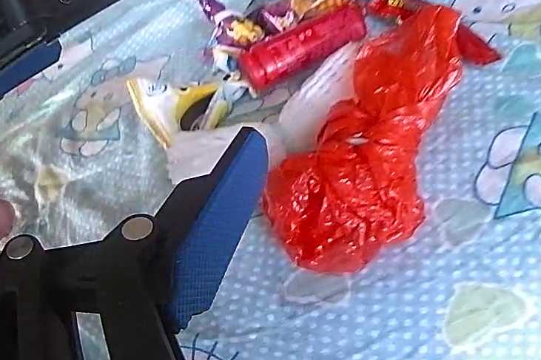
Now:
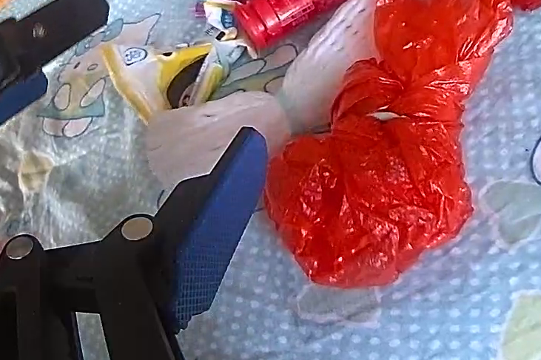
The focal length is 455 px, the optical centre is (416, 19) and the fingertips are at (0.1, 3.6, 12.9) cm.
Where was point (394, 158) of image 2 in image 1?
[364, 172]
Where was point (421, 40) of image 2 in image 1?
[389, 85]
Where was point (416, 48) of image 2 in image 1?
[385, 92]
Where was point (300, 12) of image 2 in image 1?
[295, 61]
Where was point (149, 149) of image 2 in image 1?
[165, 166]
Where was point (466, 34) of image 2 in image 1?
[424, 82]
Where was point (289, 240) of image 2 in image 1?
[280, 233]
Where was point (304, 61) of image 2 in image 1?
[297, 101]
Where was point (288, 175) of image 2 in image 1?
[283, 180]
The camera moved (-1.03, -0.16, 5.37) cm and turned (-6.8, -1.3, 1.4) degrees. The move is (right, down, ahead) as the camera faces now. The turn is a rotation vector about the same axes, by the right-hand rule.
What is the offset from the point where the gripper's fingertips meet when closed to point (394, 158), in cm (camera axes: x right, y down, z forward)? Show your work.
In image 1: (364, 172)
Lens distortion: too large to triangulate
Depth by eye ~ 14.4 cm
Right of the camera ~ -0.7 cm
Down from the camera ~ 4.6 cm
Offset = (right, down, depth) - fingertips = (-0.7, 4.6, 14.4) - (0.1, 3.6, 12.9) = (-0.8, 1.0, 1.5) cm
Between the fingers? maybe
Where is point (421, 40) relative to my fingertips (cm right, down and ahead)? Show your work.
In image 1: (389, 85)
Lens distortion: small
With the camera's turn undone = (389, 85) rotated by (6.8, 1.3, -1.4) degrees = (401, 31)
Disparity in x = 401 - 421 = -20 px
Pixels from centre = 401 - 416 = -15 px
Depth = (focal length * move right - pixels from centre * move ahead) / disparity = (455 * (-1.03) - (-15) * 5.37) / (-20) = (-468.65 - (-80.55)) / (-20) = -388.1 / (-20) = 19.4 cm
Right of the camera = (x - centre x) * depth / focal length = (421 - 416) * 19.4 / 455 = 0.2 cm
Down from the camera = (y - centre y) * depth / focal length = (40 - 19) * 19.4 / 455 = 0.9 cm
Offset = (right, down, depth) - fingertips = (0.2, 0.9, 19.4) - (0.1, 3.6, 12.9) = (0.1, -2.7, 6.5) cm
Between the fingers? no
